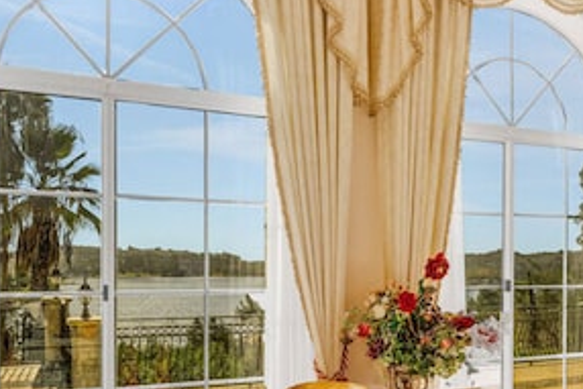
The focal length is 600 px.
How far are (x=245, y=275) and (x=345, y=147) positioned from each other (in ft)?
2.59

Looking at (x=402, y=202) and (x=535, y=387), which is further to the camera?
(x=535, y=387)

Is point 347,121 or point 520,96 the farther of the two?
point 520,96

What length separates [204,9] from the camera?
311 centimetres

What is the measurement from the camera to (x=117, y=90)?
2847 millimetres

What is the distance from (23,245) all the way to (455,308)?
2.19 m

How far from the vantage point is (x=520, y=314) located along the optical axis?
147 inches

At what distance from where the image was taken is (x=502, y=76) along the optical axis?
3.85 meters

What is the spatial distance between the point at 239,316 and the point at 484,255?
5.25ft

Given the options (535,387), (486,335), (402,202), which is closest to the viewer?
(486,335)

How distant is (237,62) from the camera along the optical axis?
3.12 metres

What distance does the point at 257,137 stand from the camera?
10.2ft

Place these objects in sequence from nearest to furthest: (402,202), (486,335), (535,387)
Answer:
(486,335) → (402,202) → (535,387)

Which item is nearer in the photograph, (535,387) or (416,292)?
(416,292)

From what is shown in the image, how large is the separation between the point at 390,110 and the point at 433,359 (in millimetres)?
1270

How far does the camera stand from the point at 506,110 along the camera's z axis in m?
3.84

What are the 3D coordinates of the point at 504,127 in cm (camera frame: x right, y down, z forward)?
(129, -38, 381)

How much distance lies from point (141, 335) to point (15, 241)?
2.30 feet

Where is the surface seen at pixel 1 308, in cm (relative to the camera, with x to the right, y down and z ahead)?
(-127, 50, 253)

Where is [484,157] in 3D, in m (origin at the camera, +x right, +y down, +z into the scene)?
(1.15, -0.20, 3.74)

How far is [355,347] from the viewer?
293 centimetres

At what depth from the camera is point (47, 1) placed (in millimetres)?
2831

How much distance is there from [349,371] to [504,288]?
1309mm
